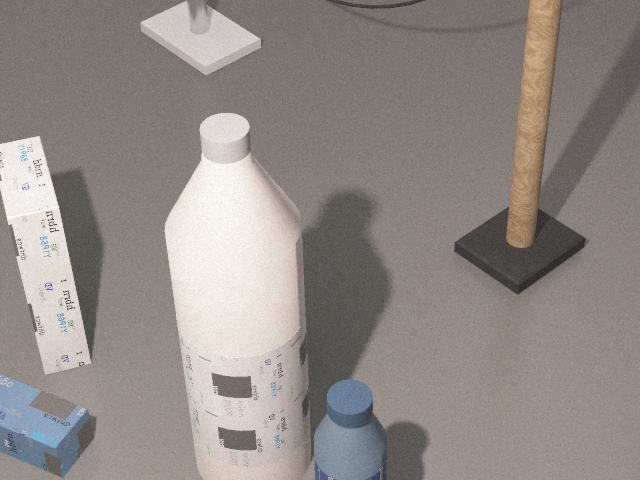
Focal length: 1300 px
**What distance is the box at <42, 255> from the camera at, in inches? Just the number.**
38.5

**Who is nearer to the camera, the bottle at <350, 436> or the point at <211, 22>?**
bottle at <350, 436>

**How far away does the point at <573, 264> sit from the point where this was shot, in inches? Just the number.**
44.9

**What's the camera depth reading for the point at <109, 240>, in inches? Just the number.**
46.4

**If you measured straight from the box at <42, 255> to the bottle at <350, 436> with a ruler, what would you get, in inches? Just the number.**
11.2

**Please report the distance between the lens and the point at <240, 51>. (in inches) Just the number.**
54.3

